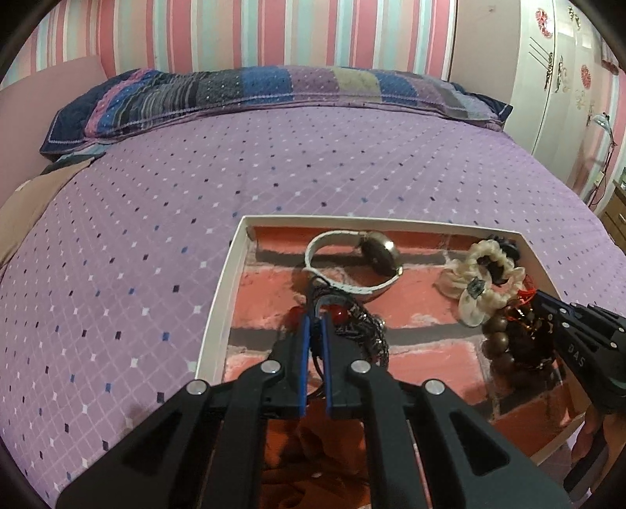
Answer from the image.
ok so pixel (331, 109) and pixel (133, 225), which one is further away from the camera in this shot
pixel (331, 109)
ok so pixel (313, 422) and pixel (345, 73), which one is further away from the camera in this shot
pixel (345, 73)
ok so pixel (147, 206) and pixel (344, 329), which one is further away from the camera in this shot
pixel (147, 206)
Tell me the distance from the camera to pixel (322, 76). Measure in centimetres. Round it.
67 cm
Tell me the distance between pixel (322, 76) and pixel (344, 329). Measure in centimetres. Round it.
85 cm
What is the Euclidean distance between pixel (133, 225) and pixel (147, 206)? Measure in centimetres. Round it.
4 cm
